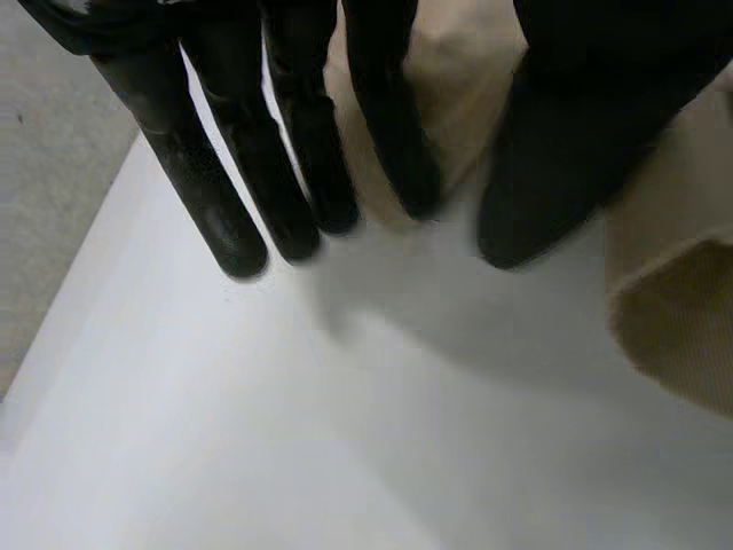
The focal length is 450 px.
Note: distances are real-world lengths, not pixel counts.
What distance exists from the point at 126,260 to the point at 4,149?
20.9 centimetres

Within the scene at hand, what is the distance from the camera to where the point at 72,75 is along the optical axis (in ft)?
1.533

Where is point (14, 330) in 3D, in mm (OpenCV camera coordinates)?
(-401, 59, 506)

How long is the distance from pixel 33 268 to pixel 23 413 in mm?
157

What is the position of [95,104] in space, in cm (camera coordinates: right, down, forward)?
(-29.8, -19.0, 48.7)

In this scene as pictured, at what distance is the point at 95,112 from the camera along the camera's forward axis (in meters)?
0.490

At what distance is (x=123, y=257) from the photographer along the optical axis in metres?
0.396

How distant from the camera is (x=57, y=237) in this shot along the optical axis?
1.653 feet

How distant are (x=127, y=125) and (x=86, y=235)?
136 mm

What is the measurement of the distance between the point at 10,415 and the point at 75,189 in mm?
254

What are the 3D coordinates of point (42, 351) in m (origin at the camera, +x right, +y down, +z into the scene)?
(-0.346, 0.077, 0.475)

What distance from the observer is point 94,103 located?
486 mm

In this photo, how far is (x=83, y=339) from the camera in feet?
1.313

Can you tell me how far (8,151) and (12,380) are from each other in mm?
260

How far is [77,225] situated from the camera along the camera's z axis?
1.676 ft

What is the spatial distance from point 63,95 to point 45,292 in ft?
0.721

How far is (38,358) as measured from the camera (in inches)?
18.87

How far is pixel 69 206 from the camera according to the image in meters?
0.502
